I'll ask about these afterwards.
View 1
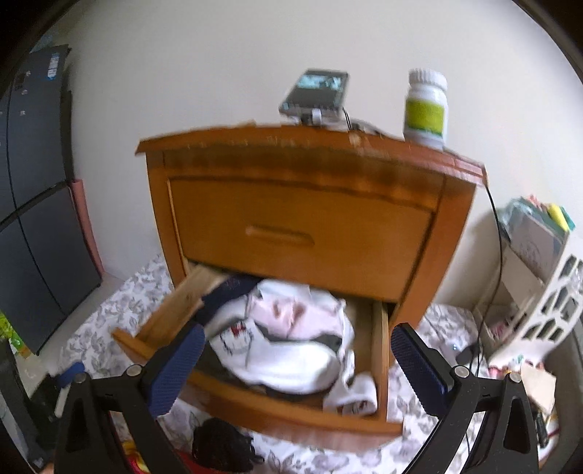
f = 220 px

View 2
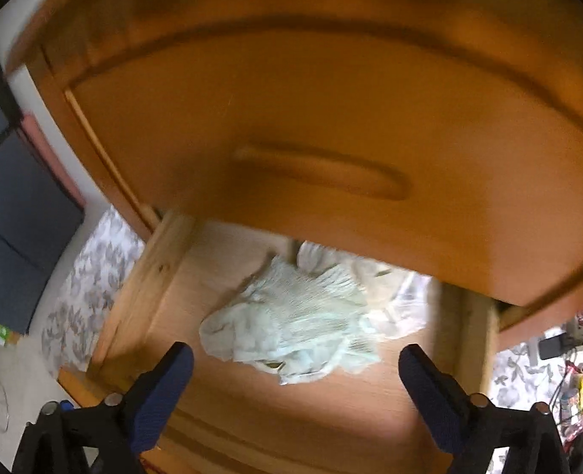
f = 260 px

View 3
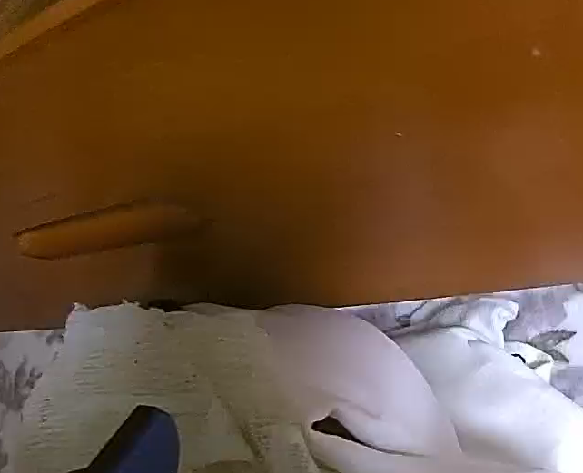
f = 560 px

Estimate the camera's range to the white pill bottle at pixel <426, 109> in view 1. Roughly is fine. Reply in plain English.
18 cm, roughly.
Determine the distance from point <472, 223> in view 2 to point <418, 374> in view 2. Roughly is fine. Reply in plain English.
Around 8 cm, point to point.
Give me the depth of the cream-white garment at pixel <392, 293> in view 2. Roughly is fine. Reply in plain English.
24 cm.
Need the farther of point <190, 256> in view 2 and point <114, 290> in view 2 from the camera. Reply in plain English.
Point <114, 290> in view 2 is more distant.
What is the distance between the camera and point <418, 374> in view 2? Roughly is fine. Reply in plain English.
8 cm, roughly.
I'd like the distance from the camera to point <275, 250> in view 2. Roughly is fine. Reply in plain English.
Around 31 cm.
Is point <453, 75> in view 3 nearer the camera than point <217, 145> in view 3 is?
yes
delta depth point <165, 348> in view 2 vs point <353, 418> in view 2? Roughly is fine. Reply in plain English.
I'd say 5 cm.
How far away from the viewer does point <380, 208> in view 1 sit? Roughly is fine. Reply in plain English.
It's about 24 cm away.
